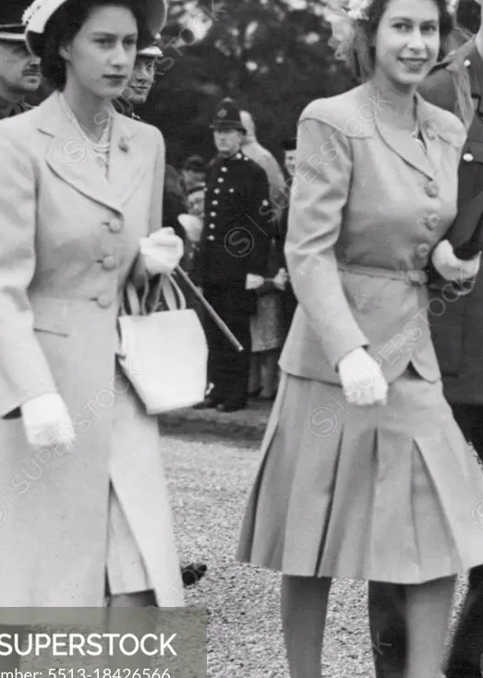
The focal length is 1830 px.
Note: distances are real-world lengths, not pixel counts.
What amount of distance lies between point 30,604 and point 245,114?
8.66 metres

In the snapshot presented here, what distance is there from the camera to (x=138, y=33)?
13.4 ft

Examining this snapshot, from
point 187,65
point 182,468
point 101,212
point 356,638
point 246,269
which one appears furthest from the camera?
point 187,65

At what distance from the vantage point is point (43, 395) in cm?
372

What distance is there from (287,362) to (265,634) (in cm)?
165

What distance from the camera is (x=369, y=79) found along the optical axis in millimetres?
4358

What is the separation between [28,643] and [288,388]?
0.85m

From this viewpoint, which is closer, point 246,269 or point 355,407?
point 355,407

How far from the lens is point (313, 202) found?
13.6 ft

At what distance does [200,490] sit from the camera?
921cm

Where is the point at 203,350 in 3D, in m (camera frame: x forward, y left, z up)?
(4.13, 0.09, -0.03)

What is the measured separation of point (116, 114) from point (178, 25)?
11253 millimetres

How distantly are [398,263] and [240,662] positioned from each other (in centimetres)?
160

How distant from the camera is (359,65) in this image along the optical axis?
14.4ft

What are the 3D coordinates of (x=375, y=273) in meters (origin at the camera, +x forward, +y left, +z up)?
(4.23, -0.31, 0.15)

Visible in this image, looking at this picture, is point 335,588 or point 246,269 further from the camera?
point 246,269

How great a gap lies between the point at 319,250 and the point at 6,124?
0.76 m

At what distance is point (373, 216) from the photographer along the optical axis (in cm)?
419

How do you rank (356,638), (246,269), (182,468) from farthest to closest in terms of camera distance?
(246,269), (182,468), (356,638)

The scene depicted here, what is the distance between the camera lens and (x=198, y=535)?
777 cm

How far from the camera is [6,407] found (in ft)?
12.4

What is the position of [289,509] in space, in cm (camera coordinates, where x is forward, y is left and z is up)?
(427, -11, -40)
